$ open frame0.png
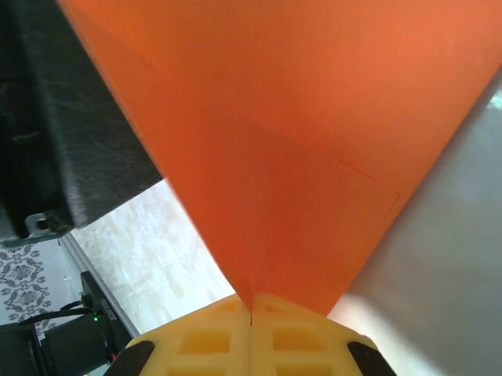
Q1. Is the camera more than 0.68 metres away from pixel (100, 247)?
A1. no

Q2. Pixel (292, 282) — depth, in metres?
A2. approximately 0.094 metres

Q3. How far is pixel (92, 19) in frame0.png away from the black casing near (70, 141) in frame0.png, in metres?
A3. approximately 0.027 metres

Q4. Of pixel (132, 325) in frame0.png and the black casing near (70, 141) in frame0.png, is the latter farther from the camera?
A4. no

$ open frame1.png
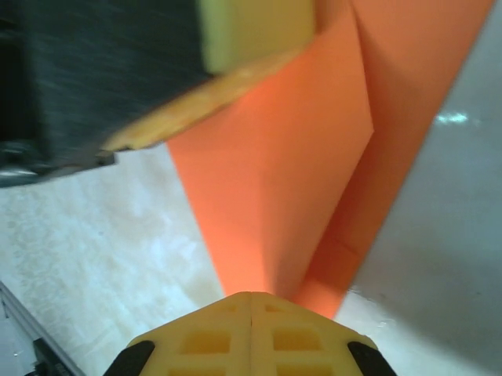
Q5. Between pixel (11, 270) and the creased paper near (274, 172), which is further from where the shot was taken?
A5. pixel (11, 270)

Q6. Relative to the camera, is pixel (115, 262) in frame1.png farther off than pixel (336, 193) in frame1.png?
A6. yes

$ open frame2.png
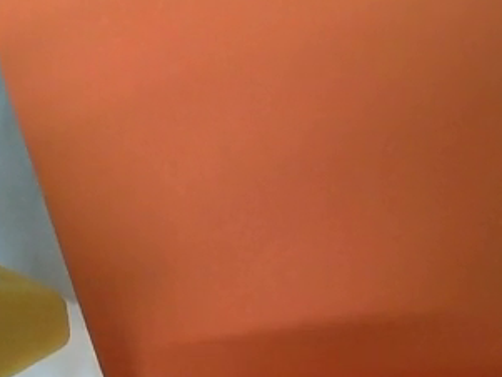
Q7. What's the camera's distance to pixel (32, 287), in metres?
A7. approximately 0.157 metres

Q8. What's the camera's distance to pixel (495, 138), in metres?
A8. approximately 0.102 metres

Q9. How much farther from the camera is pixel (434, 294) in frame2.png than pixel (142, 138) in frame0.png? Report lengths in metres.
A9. 0.039 metres

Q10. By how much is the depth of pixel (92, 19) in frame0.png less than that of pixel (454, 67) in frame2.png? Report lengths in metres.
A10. 0.044 metres

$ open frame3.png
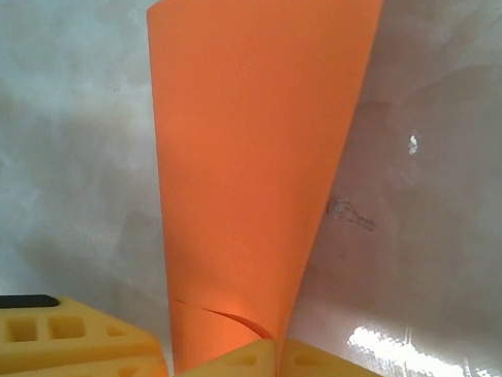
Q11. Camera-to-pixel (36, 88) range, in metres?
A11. approximately 0.164 metres

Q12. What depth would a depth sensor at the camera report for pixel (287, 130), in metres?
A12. approximately 0.118 metres

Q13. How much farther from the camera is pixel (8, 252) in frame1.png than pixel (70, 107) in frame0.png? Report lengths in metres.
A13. 0.355 metres

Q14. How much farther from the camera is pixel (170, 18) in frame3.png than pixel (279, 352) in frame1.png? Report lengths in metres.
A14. 0.072 metres

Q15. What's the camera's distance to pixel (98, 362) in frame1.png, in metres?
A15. approximately 0.279 metres

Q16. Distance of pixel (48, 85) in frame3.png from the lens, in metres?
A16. approximately 0.161 metres

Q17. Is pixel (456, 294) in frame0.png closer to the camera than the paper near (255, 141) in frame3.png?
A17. yes

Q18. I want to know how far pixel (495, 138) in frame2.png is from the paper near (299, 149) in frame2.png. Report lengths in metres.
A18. approximately 0.034 metres

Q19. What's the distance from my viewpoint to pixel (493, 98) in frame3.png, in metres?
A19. approximately 0.094 metres

